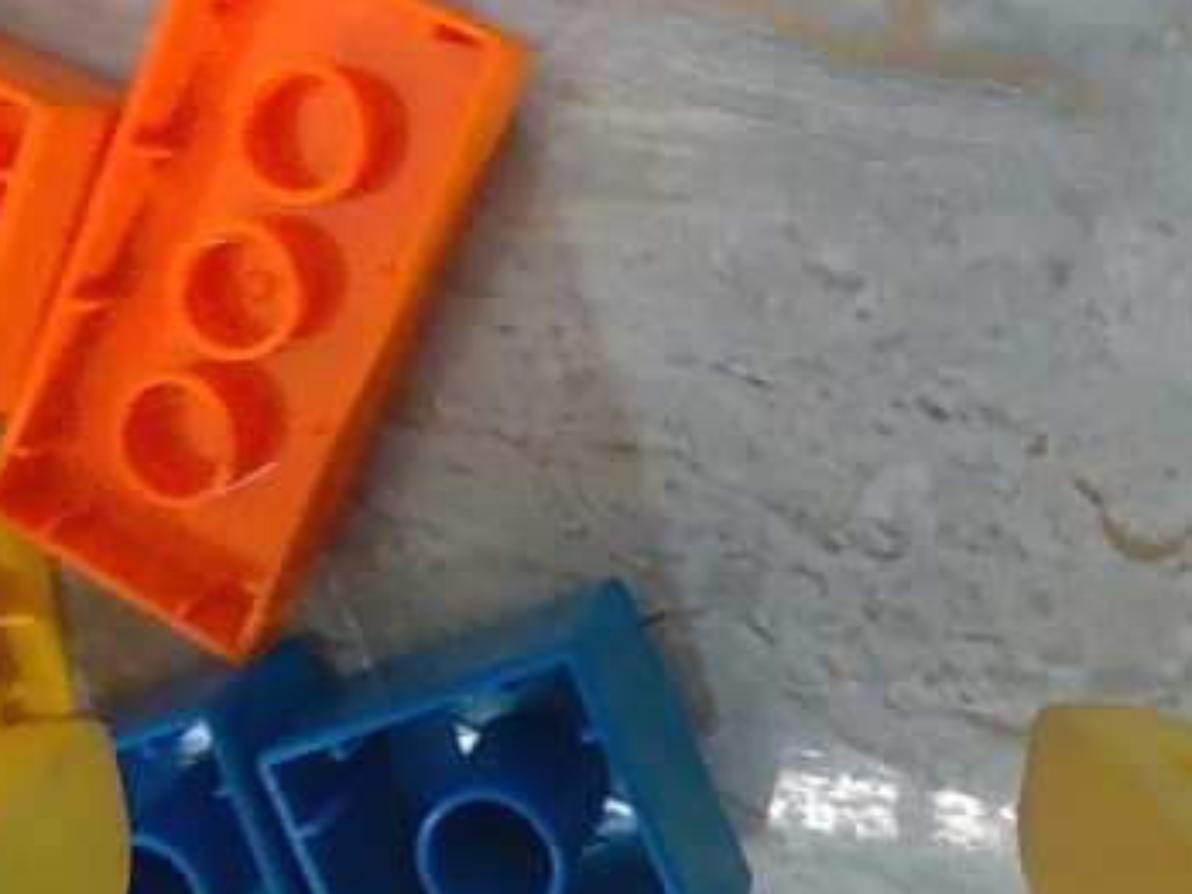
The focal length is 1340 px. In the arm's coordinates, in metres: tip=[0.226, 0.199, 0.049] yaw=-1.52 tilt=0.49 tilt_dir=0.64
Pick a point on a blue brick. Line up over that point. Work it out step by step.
Blue brick: pixel (498, 803)
Going straight down, the gripper lands at: (647, 671)
Offset right in the image ≈ -0.015 m
Offset up in the image ≈ -0.014 m
Image right, in the arm's axes = (cos(yaw), sin(yaw)) = (cos(-1.52), sin(-1.52)) = (0.051, -0.999)
Image up, in the arm's axes = (-sin(yaw), cos(yaw)) = (0.999, 0.051)
Move = offset right × image right + offset up × image up = -0.015 × (0.051, -0.999) + (-0.014) × (0.999, 0.051) = (-0.015, 0.014) m
Target = tip + move = (0.226, 0.199) + (-0.015, 0.014) = (0.211, 0.213) m
Length of the move = √((-0.015)² + 0.014²) = 0.021 m
Lined up before the move (within 0.02 m)? 0.021 ≥ 0.02, so no
